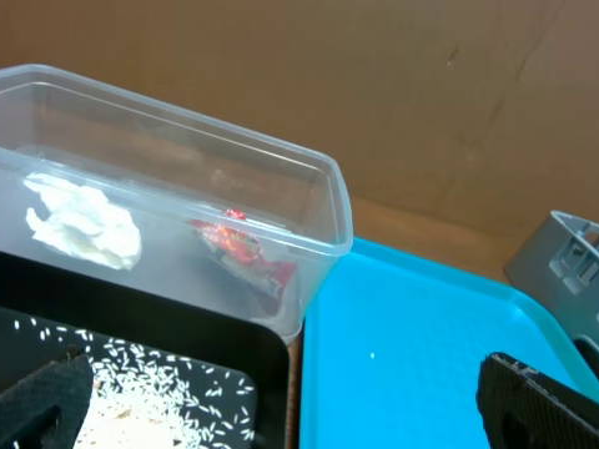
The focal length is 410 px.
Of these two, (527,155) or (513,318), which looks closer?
(513,318)

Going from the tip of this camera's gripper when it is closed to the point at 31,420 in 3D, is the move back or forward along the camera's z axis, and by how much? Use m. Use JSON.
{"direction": "back", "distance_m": 0.023}

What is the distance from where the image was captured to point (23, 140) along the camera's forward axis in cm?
38.5

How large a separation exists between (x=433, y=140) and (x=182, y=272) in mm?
454

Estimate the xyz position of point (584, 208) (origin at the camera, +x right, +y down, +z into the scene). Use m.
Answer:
(0.467, -0.025, 0.673)

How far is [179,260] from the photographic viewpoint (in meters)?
0.276

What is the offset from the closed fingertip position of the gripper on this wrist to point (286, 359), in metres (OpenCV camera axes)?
(-0.005, 0.054, 0.166)

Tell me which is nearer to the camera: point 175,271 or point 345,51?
point 175,271

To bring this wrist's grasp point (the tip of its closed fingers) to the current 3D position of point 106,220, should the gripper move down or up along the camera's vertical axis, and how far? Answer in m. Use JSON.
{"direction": "up", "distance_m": 0.037}

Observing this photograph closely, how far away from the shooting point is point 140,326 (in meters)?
0.273

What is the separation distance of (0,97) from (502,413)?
41.2 cm

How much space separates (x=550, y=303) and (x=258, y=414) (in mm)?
407

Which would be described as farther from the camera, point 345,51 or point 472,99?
point 472,99

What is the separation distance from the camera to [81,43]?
1.723 feet

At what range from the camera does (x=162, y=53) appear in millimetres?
533

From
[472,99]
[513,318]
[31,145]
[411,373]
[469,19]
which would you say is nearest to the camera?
[411,373]

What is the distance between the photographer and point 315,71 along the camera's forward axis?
0.549 meters

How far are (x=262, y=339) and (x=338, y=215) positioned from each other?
0.383 feet

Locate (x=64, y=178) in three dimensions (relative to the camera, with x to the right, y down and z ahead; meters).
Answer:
(-0.145, -0.028, 0.245)

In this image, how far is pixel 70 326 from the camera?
271 mm

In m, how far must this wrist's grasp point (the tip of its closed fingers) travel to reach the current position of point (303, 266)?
0.183

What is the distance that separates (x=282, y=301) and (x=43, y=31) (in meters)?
0.499

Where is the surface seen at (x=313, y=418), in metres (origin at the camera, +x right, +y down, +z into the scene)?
(0.010, 0.132, 0.274)

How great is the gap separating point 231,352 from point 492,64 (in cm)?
51.0

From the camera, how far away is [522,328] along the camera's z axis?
0.464 metres

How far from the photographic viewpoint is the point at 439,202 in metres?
0.659

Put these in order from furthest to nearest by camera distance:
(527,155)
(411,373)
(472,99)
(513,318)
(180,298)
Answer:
(527,155) > (472,99) > (513,318) > (411,373) > (180,298)
